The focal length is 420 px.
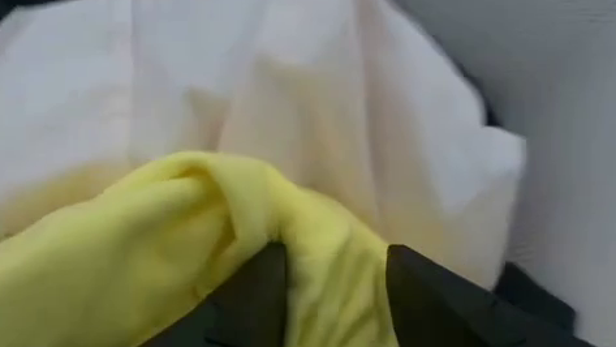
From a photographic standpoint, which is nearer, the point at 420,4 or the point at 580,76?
the point at 580,76

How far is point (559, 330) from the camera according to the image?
2.52 inches

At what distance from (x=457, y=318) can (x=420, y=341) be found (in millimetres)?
18

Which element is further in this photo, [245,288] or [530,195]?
[530,195]

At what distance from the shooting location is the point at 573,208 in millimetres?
162

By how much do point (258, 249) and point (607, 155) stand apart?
0.459 ft

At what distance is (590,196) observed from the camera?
0.518 ft

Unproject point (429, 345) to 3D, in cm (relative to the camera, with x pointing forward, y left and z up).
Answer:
(7.9, -2.3, -3.3)

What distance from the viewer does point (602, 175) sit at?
0.158 metres

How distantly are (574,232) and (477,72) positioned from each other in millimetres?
122

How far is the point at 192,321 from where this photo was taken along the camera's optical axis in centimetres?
6.4

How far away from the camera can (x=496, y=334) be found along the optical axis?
0.062m

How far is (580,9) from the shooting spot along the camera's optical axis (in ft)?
0.648

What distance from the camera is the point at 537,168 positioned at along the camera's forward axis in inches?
7.55

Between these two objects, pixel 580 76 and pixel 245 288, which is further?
pixel 580 76

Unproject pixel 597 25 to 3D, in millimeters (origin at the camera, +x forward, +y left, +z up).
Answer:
(195, -131, 67)

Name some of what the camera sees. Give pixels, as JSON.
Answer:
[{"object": "soft yellow garment", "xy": [141, 265]}]

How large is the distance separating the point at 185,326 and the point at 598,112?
0.601ft
